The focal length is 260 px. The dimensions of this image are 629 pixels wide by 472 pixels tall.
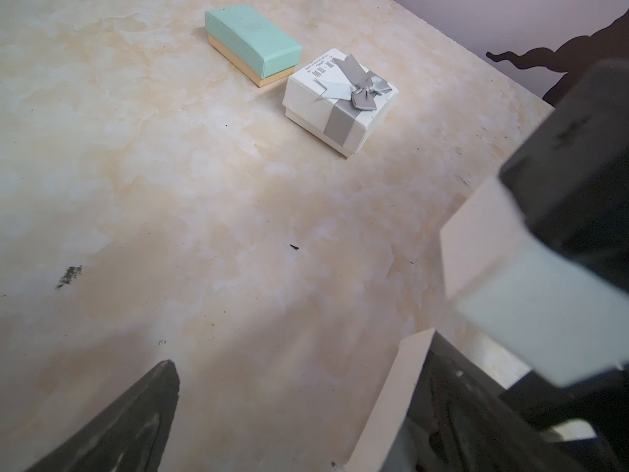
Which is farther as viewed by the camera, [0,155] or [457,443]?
[0,155]

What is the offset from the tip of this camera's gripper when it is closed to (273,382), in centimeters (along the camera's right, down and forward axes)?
(-1.7, 2.4, 4.1)

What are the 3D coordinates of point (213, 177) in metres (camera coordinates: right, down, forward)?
(-0.072, -0.039, 0.183)

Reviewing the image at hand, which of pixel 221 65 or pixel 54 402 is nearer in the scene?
pixel 54 402

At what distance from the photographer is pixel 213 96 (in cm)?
22.1

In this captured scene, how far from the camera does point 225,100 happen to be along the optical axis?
22.3cm

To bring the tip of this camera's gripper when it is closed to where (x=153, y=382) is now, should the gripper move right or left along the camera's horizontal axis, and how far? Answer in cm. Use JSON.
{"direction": "left", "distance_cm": 4.5}

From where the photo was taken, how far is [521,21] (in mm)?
438

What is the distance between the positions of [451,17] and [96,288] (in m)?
0.649

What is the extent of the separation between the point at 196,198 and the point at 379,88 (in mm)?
172

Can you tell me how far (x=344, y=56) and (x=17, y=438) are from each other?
0.304 m

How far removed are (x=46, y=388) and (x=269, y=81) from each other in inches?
9.93

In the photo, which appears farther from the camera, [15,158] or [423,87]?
[423,87]

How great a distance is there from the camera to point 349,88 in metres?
0.216

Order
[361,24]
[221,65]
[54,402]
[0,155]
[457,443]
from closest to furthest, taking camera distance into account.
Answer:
1. [457,443]
2. [54,402]
3. [0,155]
4. [221,65]
5. [361,24]

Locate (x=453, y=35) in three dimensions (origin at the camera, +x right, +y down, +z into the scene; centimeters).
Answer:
(26.1, -35.6, 49.8)

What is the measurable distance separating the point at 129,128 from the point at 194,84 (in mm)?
70

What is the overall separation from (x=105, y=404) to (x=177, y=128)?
0.546 feet

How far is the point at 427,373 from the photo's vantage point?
13.8 centimetres

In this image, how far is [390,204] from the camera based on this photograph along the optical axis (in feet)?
0.731

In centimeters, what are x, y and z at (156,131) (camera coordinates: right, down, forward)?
(-11.7, -7.3, 18.7)

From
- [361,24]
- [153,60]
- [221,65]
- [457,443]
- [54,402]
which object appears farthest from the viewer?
[361,24]

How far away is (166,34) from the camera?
242 millimetres

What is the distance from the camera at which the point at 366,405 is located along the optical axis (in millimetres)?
147

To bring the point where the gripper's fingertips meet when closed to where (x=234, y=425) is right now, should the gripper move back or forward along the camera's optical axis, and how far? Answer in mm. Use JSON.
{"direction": "forward", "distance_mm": 28}

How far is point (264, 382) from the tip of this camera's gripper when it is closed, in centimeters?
5.0

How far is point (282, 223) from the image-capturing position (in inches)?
7.20
